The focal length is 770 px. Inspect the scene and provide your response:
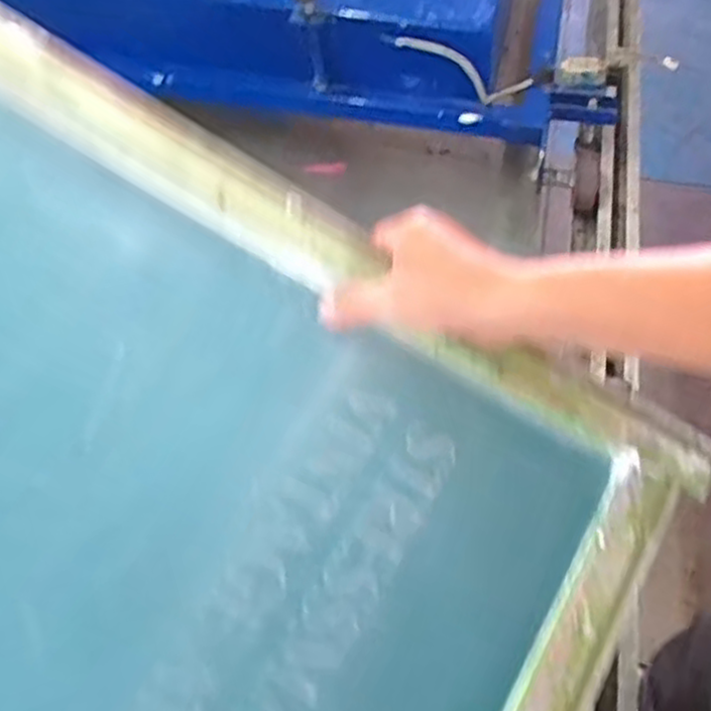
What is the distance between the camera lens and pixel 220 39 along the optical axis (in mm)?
915

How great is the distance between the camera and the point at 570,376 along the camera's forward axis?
51.4 cm

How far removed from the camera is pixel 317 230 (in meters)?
0.54

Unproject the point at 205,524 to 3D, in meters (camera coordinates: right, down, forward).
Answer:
(-0.083, 0.100, 0.498)

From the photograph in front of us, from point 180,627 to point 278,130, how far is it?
66.7 cm

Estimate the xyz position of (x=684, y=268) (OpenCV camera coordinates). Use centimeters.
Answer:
(19.1, -5.1, 41.6)

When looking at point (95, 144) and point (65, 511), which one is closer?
point (65, 511)

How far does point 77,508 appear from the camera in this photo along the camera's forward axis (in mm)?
499

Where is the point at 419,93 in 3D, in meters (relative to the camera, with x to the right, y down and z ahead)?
(0.079, -0.311, 0.901)

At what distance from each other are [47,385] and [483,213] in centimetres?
64.0

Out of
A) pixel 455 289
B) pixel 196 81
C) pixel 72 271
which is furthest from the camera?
pixel 196 81

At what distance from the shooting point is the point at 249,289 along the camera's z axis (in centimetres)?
53.9

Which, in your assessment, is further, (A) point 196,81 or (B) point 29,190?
(A) point 196,81

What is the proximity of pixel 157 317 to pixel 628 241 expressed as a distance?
1.826 feet

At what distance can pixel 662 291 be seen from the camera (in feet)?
1.38

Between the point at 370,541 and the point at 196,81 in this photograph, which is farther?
the point at 196,81

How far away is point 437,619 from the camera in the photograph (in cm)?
48.5

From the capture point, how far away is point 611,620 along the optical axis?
464mm

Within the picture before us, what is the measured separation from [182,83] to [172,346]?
543 mm

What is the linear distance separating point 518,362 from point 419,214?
121 millimetres

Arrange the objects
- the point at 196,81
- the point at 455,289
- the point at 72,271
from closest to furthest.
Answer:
the point at 455,289 → the point at 72,271 → the point at 196,81

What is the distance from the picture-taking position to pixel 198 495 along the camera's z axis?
0.50m

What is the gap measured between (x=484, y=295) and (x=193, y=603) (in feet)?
0.81
